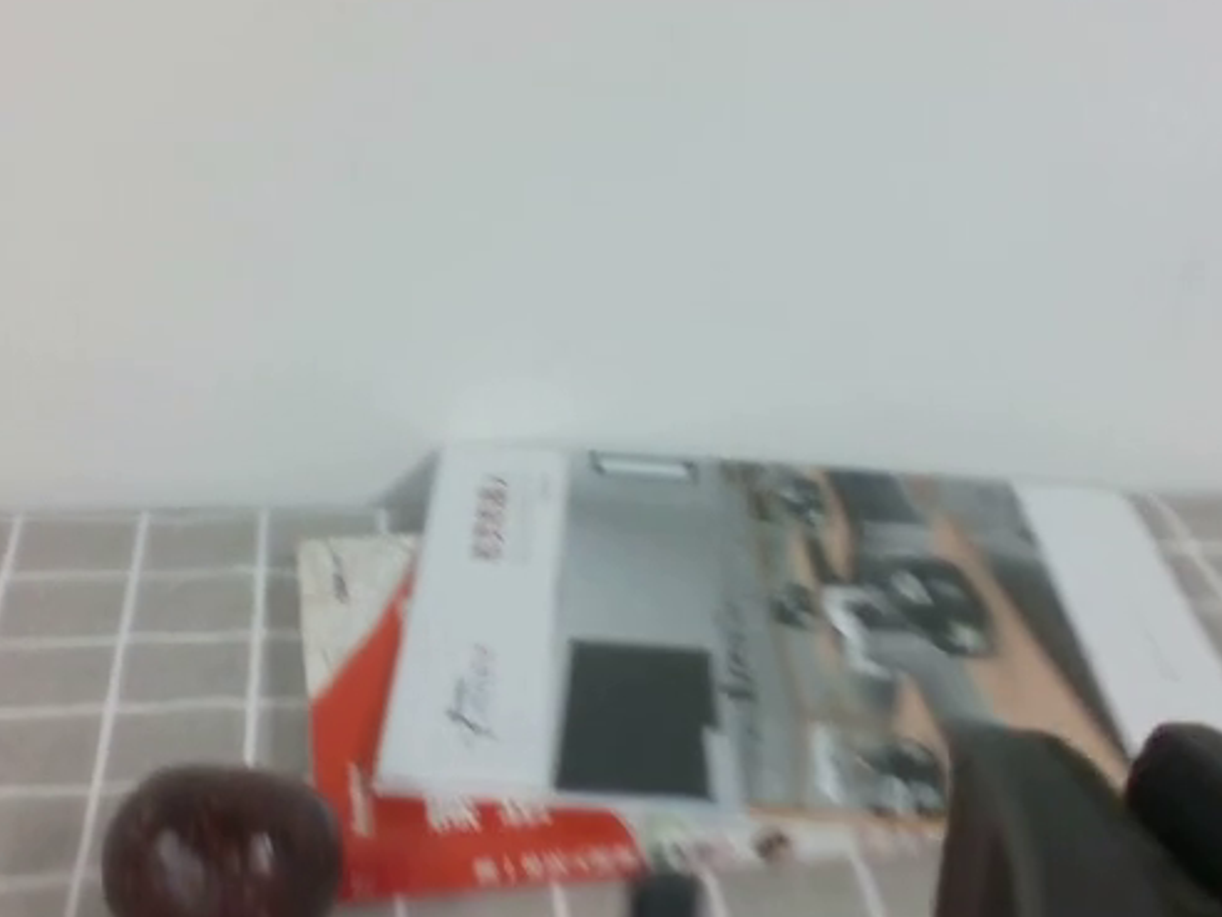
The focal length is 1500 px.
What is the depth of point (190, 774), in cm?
43.5
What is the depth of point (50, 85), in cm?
51.6
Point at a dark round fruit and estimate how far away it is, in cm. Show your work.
Location: (219, 858)
Endpoints: (103, 868), (341, 868)
Apparent size = 341 - 103 = 238 px
Physical size ~ 6.7 cm
Depth = focal length * physical size / apparent size = 1500 * 6.7 / 238 = 42.2 cm
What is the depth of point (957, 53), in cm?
53.2
